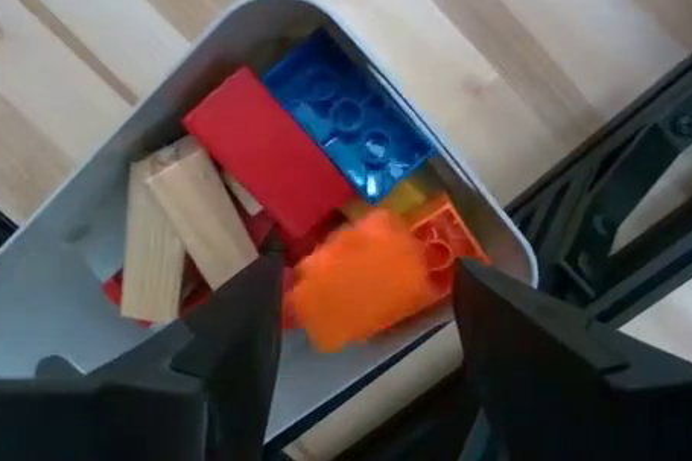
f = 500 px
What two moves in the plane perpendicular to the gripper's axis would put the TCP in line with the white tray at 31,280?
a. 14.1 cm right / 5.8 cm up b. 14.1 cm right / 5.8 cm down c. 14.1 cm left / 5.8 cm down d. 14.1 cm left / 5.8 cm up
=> c
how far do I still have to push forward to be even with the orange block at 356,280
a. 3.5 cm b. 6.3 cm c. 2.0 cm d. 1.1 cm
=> b
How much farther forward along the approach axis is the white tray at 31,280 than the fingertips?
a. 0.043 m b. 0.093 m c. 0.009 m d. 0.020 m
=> b
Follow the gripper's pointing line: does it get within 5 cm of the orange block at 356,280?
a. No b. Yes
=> b
